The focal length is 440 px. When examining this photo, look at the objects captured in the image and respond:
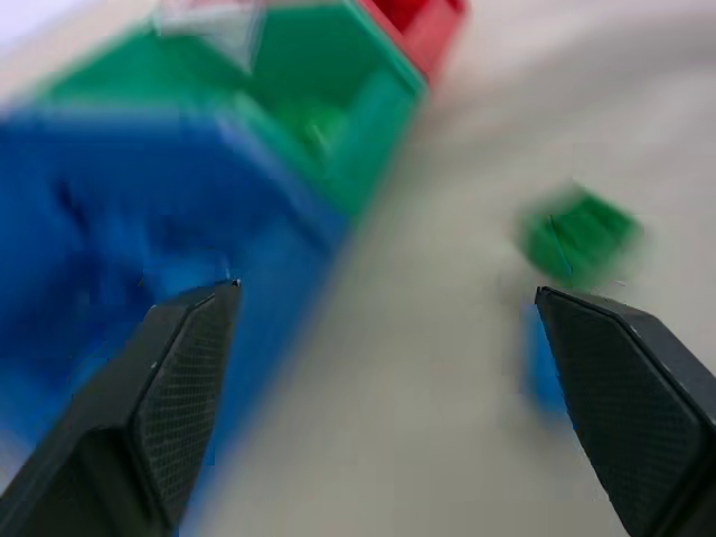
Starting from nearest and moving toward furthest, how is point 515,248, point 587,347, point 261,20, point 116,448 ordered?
point 116,448
point 587,347
point 515,248
point 261,20

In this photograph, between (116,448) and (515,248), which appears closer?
(116,448)

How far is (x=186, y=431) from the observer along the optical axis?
0.068 metres

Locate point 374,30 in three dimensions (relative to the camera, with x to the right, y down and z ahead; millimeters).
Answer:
(9, -131, 238)

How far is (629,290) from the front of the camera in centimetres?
16.3

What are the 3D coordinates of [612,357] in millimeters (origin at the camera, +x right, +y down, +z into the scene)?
(42, 15, 72)

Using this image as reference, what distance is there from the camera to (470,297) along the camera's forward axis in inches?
7.11

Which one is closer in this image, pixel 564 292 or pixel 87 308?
pixel 564 292

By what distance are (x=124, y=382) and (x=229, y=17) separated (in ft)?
0.902

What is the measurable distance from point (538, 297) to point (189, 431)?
78 mm

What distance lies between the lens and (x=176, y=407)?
0.065 metres

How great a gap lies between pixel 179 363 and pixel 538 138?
0.240 meters

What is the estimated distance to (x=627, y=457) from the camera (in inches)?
2.68

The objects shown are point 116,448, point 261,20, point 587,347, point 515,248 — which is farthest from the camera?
point 261,20

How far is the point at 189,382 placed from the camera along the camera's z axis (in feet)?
0.228

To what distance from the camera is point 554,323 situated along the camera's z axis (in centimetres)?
9.3

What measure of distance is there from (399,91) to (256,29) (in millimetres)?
99

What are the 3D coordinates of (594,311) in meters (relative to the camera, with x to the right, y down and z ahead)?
(0.043, 0.008, 0.079)

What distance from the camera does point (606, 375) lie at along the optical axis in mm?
73

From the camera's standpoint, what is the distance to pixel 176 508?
0.066m

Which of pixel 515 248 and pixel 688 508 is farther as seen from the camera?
pixel 515 248

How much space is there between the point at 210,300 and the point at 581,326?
0.227 feet
